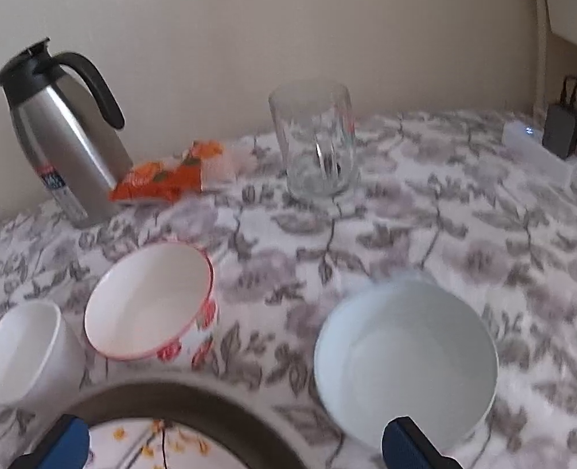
the orange snack packet located at <169, 175> vs the yellow blossom sprig located at <165, 464> nearer camera: the yellow blossom sprig
depth at the pale blue bowl located at <407, 363>: 218 millimeters
camera-to-flowered bench located at <427, 230> distance: 326 millimeters
the steel thermos jug located at <66, 139> z-depth: 377 millimeters
